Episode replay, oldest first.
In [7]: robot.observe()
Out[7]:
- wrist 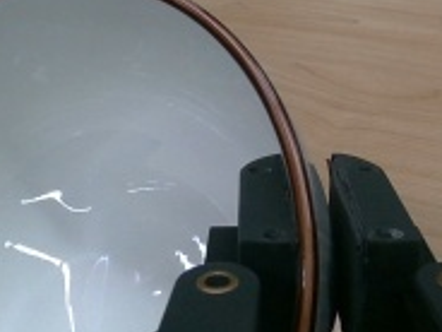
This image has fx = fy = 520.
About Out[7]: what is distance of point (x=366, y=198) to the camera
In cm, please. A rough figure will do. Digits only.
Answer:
9
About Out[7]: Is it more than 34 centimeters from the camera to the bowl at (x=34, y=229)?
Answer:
No.
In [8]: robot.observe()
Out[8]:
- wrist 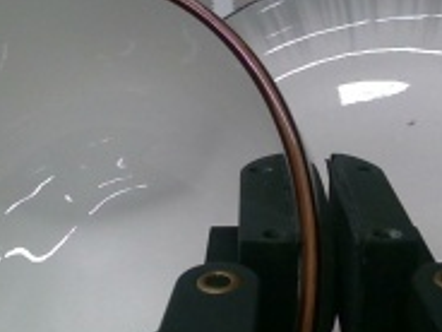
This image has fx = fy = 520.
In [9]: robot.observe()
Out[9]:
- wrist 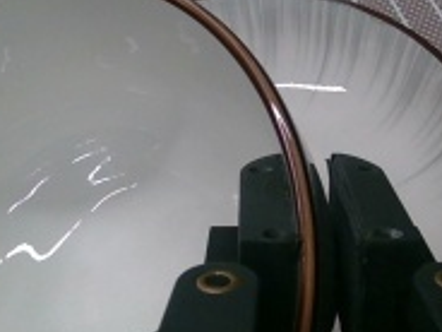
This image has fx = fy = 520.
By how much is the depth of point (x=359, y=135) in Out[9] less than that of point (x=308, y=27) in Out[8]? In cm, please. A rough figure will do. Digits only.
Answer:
5
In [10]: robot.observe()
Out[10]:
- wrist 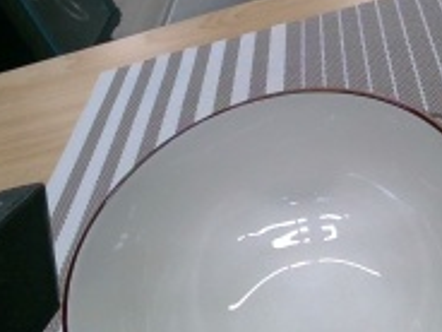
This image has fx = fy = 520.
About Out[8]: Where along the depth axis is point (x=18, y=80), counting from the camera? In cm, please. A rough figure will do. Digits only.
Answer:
17
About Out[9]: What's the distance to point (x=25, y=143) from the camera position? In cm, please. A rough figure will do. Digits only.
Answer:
18
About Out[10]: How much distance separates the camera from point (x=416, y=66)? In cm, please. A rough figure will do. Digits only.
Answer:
28
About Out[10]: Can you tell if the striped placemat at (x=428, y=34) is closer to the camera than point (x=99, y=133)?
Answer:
Yes.
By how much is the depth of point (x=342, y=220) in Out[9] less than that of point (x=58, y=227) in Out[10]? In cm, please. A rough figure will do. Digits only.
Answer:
21
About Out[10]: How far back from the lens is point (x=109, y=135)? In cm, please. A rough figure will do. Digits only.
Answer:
35
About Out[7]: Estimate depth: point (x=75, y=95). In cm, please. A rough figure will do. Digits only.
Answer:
17
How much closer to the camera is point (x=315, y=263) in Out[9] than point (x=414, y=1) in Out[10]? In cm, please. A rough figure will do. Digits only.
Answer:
25
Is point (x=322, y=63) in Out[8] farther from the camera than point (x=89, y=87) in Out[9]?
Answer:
Yes.
